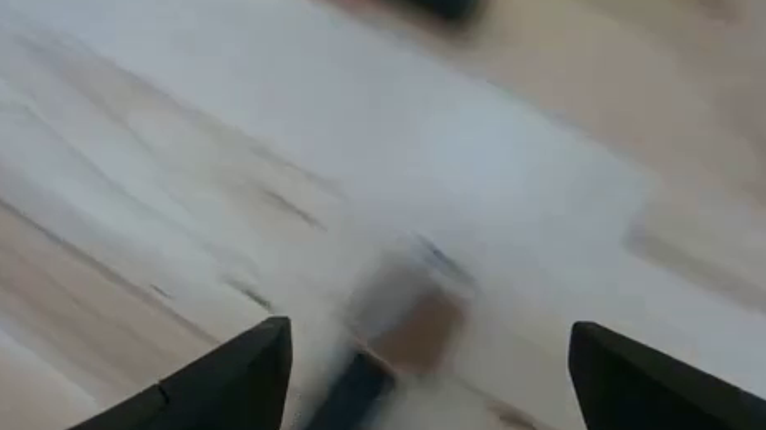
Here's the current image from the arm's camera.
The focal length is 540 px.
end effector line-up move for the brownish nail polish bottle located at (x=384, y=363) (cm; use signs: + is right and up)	[-1.0, -2.2]
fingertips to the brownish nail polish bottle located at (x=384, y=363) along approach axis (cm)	2.8
